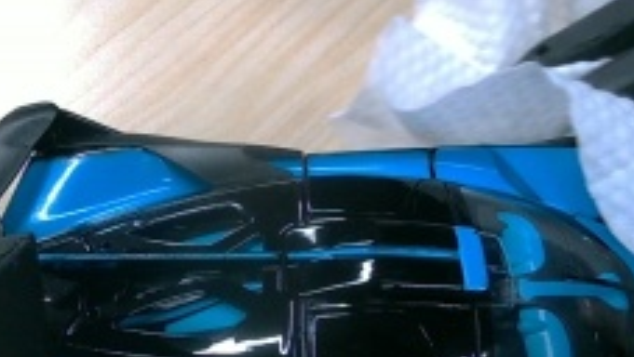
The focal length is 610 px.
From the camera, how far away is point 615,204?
0.099 m

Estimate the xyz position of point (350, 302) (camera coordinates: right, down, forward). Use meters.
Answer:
(0.005, 0.017, 0.084)

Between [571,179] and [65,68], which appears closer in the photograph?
[571,179]

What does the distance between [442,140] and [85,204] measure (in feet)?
0.209

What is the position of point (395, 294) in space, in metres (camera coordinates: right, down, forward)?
(0.011, 0.016, 0.085)

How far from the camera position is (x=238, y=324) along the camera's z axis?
8.3 centimetres

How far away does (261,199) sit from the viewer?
0.312 ft

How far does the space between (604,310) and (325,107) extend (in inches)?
3.56

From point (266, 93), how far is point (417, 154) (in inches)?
2.69

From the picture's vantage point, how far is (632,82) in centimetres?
12.0

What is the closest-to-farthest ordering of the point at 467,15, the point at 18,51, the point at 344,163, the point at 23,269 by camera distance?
the point at 23,269 → the point at 344,163 → the point at 467,15 → the point at 18,51

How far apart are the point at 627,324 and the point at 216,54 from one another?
0.410 ft

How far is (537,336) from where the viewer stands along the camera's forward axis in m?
0.087

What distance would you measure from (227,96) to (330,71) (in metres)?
0.030

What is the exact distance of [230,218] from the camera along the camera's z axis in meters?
0.093

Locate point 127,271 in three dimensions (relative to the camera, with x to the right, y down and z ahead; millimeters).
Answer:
(-28, 14, 87)

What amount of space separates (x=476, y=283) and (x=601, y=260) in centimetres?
2.3

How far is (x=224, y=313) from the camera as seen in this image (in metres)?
0.084

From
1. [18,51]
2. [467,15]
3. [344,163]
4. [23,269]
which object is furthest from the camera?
[18,51]

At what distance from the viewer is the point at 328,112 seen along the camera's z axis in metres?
0.161

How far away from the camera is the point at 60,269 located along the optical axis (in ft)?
0.284

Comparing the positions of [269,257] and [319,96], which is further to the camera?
[319,96]

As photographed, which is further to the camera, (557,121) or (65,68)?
(65,68)
